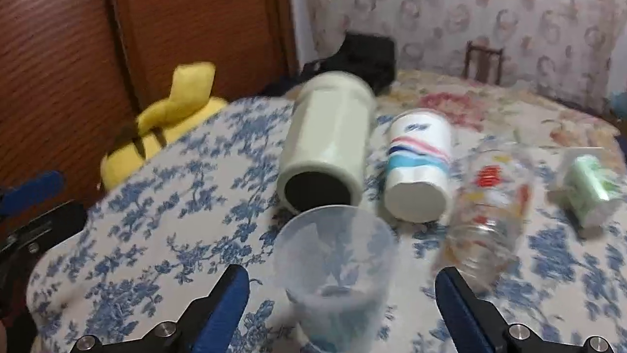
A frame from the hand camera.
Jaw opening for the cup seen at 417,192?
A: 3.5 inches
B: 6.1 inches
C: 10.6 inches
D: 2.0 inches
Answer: D
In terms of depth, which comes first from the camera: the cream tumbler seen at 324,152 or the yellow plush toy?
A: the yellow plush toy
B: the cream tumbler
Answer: B
